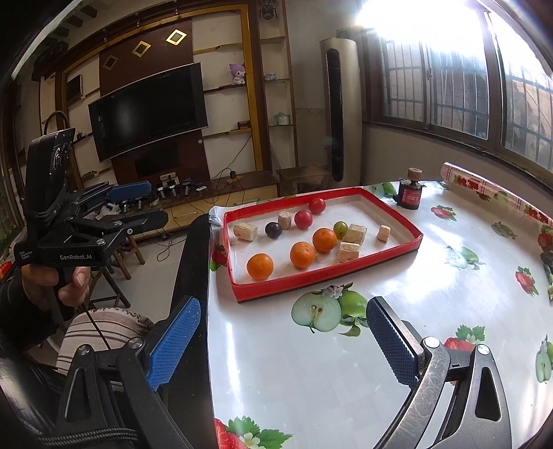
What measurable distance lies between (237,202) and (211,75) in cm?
132.0

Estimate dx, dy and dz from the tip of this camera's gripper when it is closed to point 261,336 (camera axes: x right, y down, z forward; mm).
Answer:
(-24, 69, 80)

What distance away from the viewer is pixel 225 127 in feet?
6.15

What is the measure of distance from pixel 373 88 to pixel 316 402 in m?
2.37

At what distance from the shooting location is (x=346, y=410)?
0.13 meters

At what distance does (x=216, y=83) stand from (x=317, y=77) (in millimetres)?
997

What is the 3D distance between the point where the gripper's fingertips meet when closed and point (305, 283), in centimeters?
13.2

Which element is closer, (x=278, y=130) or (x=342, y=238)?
(x=342, y=238)

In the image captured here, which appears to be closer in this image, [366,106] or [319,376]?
[319,376]

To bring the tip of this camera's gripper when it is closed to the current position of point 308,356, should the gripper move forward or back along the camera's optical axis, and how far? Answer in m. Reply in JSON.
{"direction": "forward", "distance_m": 0.056}

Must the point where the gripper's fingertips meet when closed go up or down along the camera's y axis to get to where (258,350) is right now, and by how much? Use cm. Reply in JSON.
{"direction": "down", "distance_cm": 7.9}

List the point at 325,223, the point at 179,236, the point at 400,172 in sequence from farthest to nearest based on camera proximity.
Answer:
the point at 179,236, the point at 400,172, the point at 325,223

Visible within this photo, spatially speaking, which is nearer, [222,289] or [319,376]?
[319,376]

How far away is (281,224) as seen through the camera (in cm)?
37.3

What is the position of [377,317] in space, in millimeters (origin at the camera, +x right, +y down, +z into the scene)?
(48, 40, 94)

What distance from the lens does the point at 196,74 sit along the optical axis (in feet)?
4.53

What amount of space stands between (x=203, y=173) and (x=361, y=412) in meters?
2.26

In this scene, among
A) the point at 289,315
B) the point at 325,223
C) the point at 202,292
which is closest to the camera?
the point at 289,315

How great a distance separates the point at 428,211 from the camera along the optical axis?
0.41 meters

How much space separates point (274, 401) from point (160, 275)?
158.6 centimetres

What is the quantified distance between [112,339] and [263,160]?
2072 mm

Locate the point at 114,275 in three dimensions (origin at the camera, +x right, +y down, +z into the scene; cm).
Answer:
(-148.0, 33.0, 143.4)

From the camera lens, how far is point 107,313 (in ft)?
1.20

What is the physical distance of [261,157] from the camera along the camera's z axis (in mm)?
2084

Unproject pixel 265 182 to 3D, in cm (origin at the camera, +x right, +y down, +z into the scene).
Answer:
(-14.9, -51.2, 190.8)

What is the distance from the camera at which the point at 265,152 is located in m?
2.04

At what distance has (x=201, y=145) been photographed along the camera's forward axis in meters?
1.87
